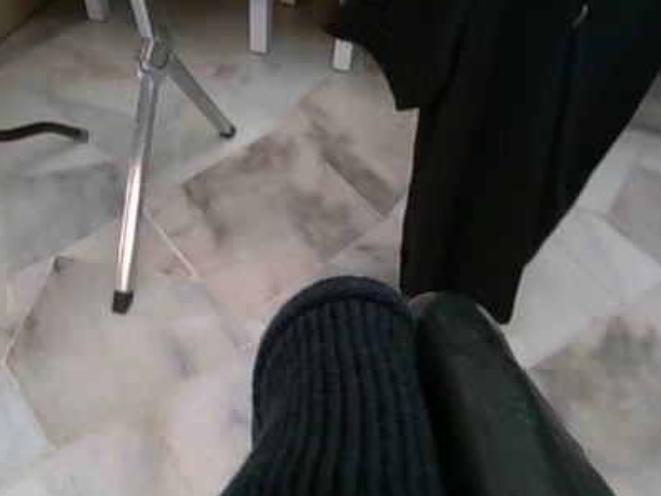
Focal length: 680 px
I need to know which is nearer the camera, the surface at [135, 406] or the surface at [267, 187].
surface at [135, 406]
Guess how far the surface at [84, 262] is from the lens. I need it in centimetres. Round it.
103
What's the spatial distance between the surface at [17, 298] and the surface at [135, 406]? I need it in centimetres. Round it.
27
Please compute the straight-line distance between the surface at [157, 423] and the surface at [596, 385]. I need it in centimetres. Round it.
61
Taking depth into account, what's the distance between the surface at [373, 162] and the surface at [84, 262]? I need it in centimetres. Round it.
55
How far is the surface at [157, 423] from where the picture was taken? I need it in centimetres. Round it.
85
